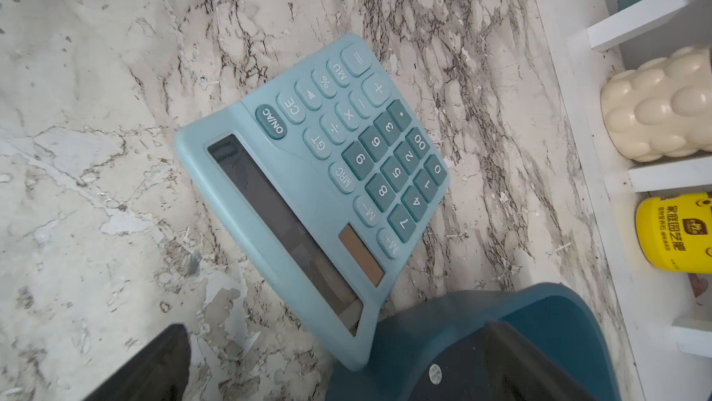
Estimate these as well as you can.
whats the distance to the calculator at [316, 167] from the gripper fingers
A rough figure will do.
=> 3 inches
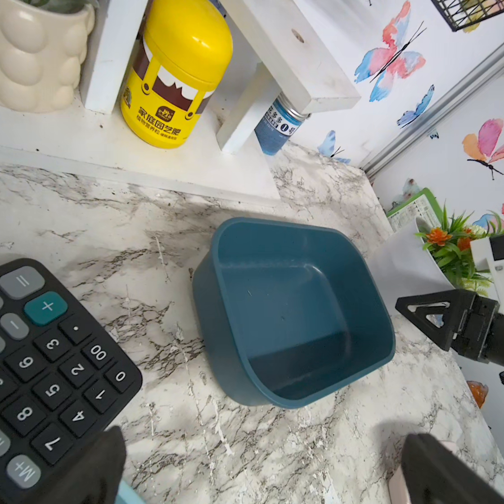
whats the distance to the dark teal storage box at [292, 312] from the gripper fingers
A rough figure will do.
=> 11 inches
